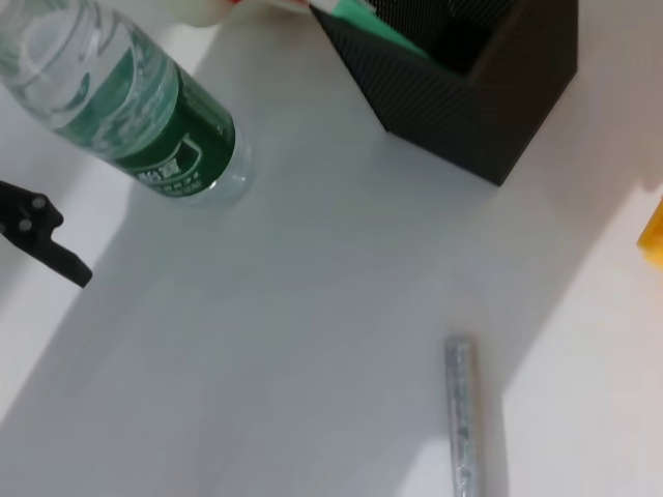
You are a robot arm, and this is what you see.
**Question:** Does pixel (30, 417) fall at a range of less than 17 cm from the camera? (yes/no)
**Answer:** No

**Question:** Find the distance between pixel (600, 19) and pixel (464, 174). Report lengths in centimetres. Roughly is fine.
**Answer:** The distance is about 10 cm.

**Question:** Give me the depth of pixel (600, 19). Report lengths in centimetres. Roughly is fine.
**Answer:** I'd say 32 cm.

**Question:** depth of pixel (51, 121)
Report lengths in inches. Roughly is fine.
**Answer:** 10 in from the camera.

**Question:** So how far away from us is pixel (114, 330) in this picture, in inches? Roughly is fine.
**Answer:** That's 14 in.

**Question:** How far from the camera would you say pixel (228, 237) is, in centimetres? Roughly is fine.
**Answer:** I'd estimate 35 cm.

